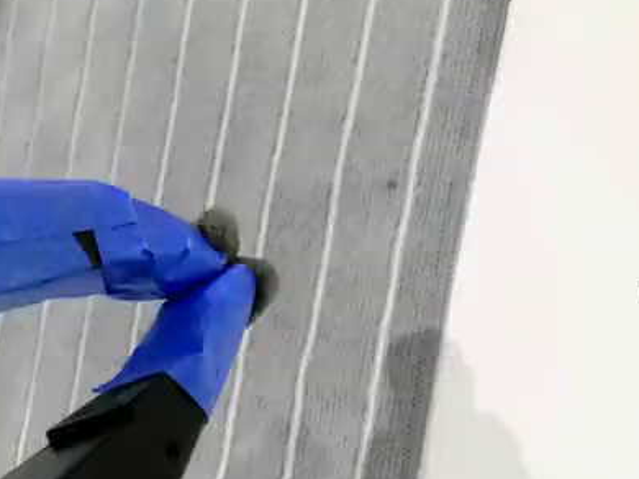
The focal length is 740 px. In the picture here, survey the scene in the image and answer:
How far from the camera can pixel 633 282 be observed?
0.190 meters

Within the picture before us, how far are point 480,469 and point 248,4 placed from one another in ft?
0.551

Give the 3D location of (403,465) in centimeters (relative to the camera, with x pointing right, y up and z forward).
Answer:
(2.4, -6.5, 22.1)

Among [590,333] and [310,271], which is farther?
[310,271]

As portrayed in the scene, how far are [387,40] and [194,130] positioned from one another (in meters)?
0.079

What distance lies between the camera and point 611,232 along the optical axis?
0.193m

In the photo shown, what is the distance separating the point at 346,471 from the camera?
0.230 meters

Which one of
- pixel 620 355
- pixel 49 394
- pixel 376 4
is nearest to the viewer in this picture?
pixel 620 355

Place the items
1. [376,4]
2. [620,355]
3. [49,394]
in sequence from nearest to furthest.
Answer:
[620,355], [376,4], [49,394]

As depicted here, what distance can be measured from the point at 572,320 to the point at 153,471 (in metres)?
0.134

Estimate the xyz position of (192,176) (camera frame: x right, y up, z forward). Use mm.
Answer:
(-46, 23, 265)

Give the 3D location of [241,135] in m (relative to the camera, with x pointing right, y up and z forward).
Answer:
(-0.027, 0.036, 0.255)

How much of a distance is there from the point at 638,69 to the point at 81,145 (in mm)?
208

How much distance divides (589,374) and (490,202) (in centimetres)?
5.2

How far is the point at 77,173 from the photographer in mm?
296

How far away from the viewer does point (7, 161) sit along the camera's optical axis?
32.1 centimetres

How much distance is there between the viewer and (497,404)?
20.7cm

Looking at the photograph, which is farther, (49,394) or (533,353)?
(49,394)

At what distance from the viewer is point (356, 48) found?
0.767 feet

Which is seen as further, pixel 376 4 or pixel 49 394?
pixel 49 394

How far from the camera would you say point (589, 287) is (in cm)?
19.6

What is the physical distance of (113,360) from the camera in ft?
0.958
